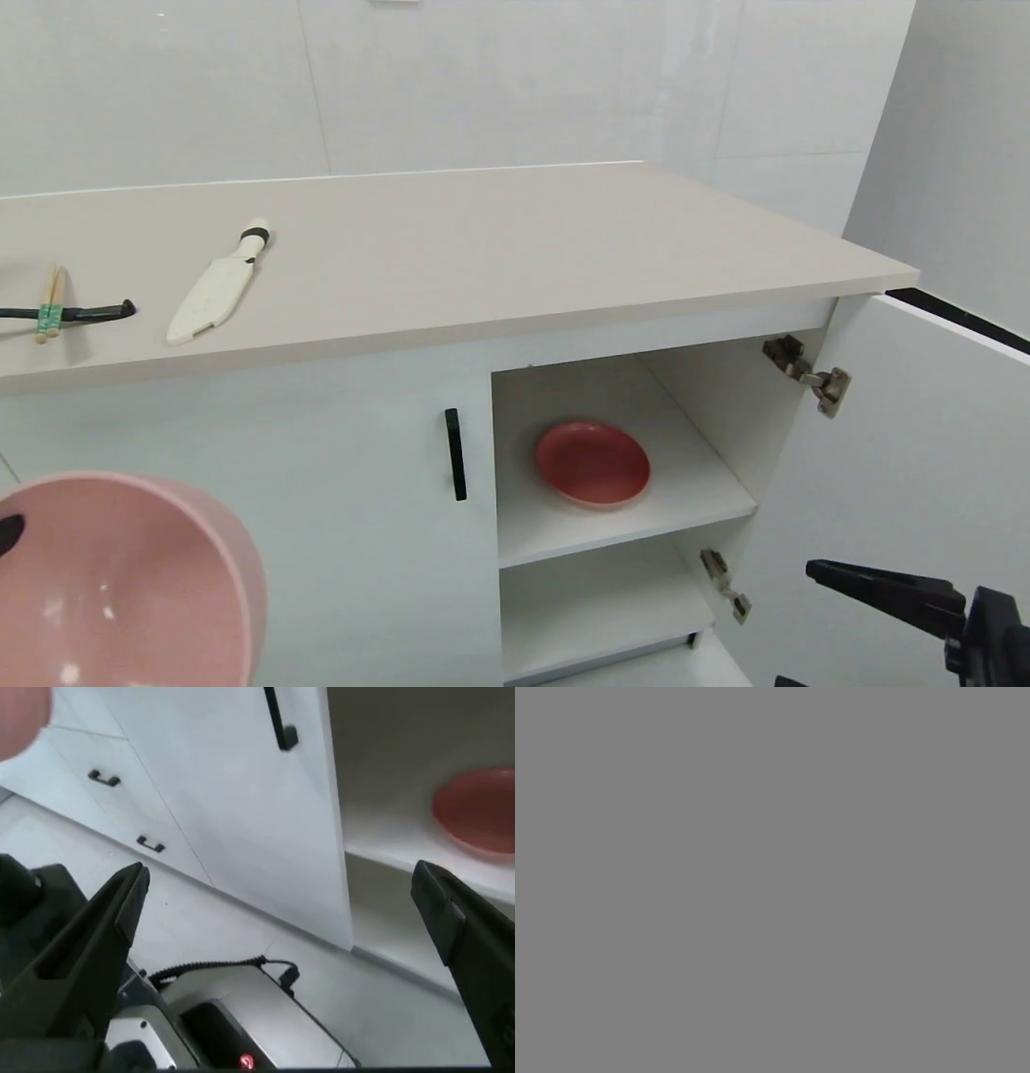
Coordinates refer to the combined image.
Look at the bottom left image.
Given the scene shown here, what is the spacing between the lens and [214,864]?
755 millimetres

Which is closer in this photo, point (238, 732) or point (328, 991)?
point (238, 732)

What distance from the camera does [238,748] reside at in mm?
405

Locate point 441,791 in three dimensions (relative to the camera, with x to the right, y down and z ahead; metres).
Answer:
(0.245, -0.118, 0.465)

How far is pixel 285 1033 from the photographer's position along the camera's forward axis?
21.52 inches

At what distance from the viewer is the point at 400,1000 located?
698 millimetres

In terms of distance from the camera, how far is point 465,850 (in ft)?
1.360

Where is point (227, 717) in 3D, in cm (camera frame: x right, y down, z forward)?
(-3.2, -17.5, 37.5)

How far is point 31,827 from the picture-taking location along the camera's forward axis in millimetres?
1619

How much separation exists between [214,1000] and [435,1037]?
0.417 meters

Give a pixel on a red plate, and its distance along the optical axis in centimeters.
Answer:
(513, 811), 42.9 centimeters

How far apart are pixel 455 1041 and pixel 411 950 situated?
0.599 feet

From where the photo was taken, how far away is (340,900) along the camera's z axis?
0.534 m

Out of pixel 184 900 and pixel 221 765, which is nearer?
pixel 221 765

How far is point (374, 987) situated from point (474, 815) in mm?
423

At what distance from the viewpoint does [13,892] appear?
18.36 inches

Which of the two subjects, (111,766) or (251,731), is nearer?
(251,731)

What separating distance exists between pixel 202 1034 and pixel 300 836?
0.376 meters
